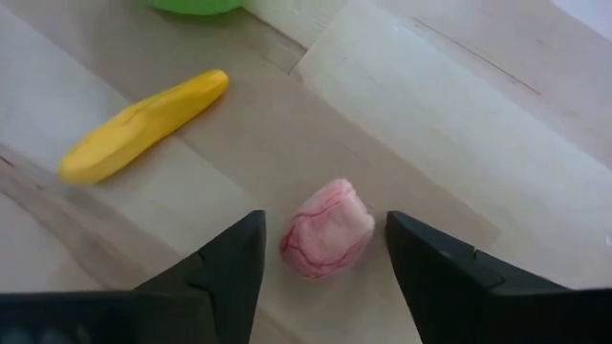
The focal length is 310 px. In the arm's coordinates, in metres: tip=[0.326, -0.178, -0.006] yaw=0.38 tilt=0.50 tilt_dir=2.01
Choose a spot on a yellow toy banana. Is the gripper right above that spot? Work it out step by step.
Yellow toy banana: at (147, 120)
Going straight down, the gripper lands at: (335, 222)
Offset right in the picture ~ -0.064 m
Offset up in the picture ~ 0.034 m
Picture right, in the arm's axes = (cos(yaw), sin(yaw)) = (cos(0.38), sin(0.38)) = (0.929, 0.371)
Picture up, in the arm's axes = (-sin(yaw), cos(yaw)) = (-0.371, 0.929)
Move = offset right * picture right + offset up * picture up = -0.064 * (0.929, 0.371) + 0.034 * (-0.371, 0.929) = (-0.072, 0.008) m
Target = tip + move = (0.326, -0.178) + (-0.072, 0.008) = (0.254, -0.170) m
Length of the move = sqrt((-0.072)**2 + 0.008**2) = 0.072 m
Lined up (within 0.02 m)? 0.072 >= 0.02, so no
